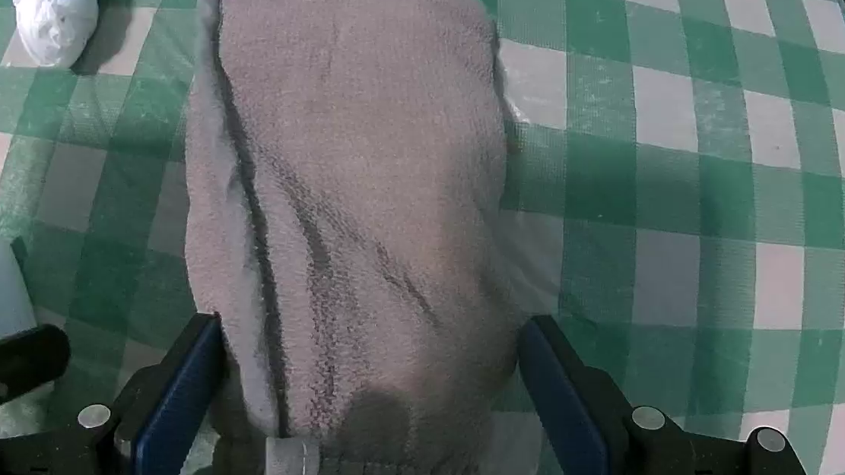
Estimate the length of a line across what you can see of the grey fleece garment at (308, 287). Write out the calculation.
Actual span ≈ 8.1 cm
Edges: (192, 290), (503, 284)
Span in pixels = √((503 − 192)² + (290 − 284)²) = 311 px
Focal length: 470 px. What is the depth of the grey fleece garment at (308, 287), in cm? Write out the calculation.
Distance from the camera = focal length × actual span ÷ span in pixels = 470 × 8.1 ÷ 311 = 12.2 cm
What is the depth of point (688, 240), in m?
0.153
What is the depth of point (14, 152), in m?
0.170
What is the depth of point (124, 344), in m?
0.151
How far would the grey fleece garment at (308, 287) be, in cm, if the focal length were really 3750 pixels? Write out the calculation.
Distance from the camera = focal length × actual span ÷ span in pixels = 3750 × 8.1 ÷ 311 = 97.7 cm
